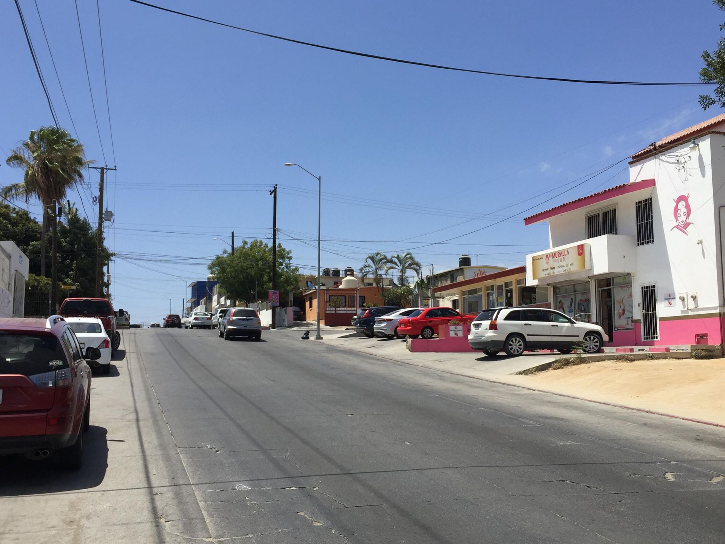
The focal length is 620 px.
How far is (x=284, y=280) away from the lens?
2371 inches

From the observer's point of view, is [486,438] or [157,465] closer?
[157,465]

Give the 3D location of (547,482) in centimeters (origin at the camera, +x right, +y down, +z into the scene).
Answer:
(208, 236, 702)

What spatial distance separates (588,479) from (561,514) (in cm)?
144

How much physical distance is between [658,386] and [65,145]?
110 feet

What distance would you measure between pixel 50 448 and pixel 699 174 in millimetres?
21695

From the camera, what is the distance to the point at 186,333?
36.0 metres

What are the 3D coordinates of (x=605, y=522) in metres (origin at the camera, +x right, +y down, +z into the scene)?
(2.21, 2.28, 5.67)

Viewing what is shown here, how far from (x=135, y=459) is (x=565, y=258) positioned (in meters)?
22.8

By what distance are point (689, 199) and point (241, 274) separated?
43899 millimetres

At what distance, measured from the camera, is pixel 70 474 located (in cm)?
722

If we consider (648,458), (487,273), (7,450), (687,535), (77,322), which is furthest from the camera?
(487,273)

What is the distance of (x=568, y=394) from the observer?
14852mm

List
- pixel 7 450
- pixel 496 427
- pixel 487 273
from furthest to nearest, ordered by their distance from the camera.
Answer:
pixel 487 273 → pixel 496 427 → pixel 7 450

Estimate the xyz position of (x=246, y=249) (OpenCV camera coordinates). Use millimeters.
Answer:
(-11190, -2209, 60281)

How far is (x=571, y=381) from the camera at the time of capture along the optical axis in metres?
16.9

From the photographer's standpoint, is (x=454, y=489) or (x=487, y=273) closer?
(x=454, y=489)

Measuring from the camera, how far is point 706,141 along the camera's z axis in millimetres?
21297

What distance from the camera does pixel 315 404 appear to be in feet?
40.7

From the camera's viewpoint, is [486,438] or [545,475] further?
[486,438]

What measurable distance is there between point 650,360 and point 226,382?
41.2 feet

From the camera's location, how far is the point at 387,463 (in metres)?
7.76

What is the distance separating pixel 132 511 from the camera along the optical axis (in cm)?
593
